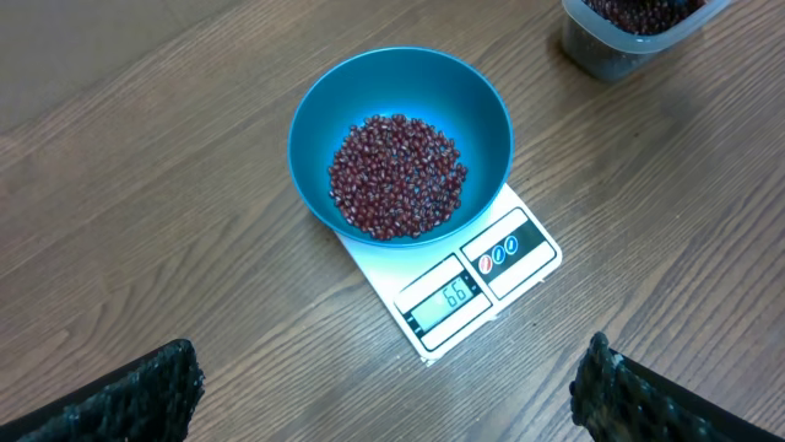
Operator: Direction in the image for moving the blue bowl located at (412, 81) to the blue MODE button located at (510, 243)? Pick up or down.
[A] up
[B] down
Robot: [B]
Operator: is the scale located at (445, 283) down or up from the blue bowl located at (412, 81) in the frame
[A] up
[B] down
Robot: [B]
Operator: Estimate the width of the blue bowl located at (412, 81): is it below 10 cm?
[A] Yes
[B] No
Robot: [B]
